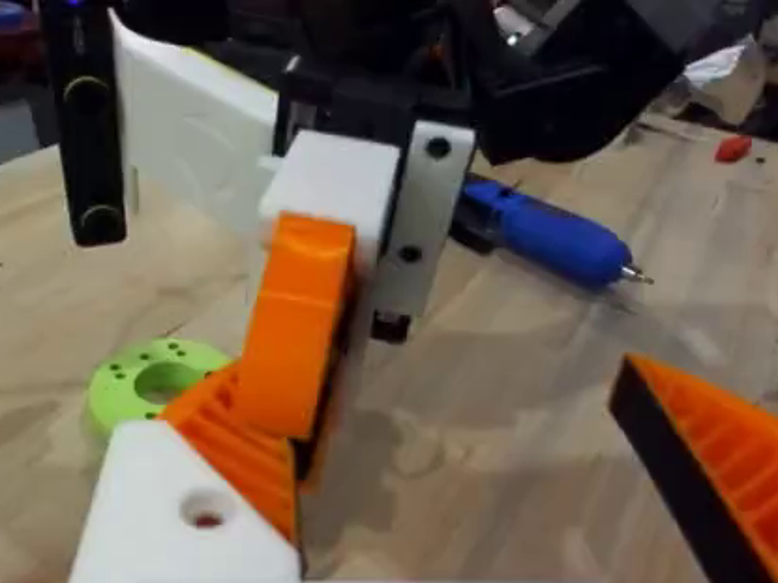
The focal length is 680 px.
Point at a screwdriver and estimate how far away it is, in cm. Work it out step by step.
Position in the image: (503, 218)
Edge pixels: (545, 267), (567, 213)
Size in the image = sqrt((567 - 545)^2 + (267 - 213)^2) = 58 px
Physical size: about 4.5 cm
Depth = focal length * physical size / size in the image = 680 * 4.5 / 58 = 52.8 cm
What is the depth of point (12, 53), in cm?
147.6
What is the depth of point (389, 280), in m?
0.24
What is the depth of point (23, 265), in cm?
52.7
